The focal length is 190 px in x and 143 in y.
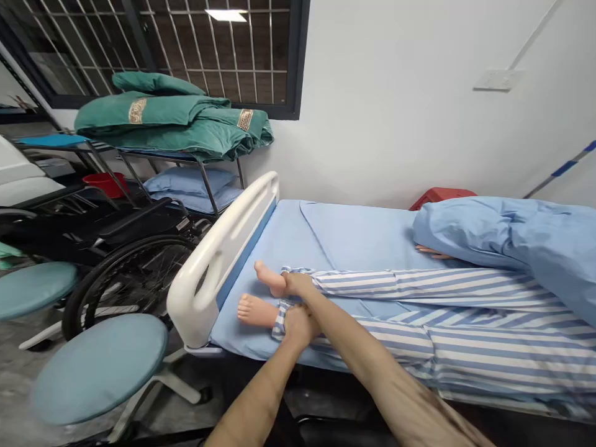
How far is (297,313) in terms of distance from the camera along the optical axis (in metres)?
0.459

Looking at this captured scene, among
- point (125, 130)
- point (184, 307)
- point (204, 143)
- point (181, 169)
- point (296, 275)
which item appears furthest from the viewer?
point (181, 169)

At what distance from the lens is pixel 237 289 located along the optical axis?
59.0 cm

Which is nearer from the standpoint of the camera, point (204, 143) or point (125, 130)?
point (204, 143)

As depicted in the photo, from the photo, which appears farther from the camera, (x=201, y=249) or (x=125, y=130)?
(x=125, y=130)

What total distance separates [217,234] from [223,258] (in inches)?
3.80

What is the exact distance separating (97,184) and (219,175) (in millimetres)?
871

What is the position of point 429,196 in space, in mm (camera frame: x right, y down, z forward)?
(939, -252, 1427)

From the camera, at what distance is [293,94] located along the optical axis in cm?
111.7

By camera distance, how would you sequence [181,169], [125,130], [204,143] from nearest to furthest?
[204,143]
[125,130]
[181,169]

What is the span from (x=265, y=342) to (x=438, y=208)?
0.820m

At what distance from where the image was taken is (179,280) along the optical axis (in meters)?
0.363

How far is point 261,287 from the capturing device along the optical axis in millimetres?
624

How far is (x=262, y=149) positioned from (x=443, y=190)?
1.326 metres

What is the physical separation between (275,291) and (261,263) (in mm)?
148

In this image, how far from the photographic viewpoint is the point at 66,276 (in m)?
0.716

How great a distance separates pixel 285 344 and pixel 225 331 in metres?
0.195

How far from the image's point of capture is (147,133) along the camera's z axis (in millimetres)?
946

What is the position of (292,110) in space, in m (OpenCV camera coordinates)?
(-0.035, -0.894, 1.167)

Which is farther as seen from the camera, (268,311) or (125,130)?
(125,130)

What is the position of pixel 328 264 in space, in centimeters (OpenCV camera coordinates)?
(11.1, 20.2, 72.4)

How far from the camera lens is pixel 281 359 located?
0.348 meters

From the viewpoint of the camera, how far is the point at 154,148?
3.195ft
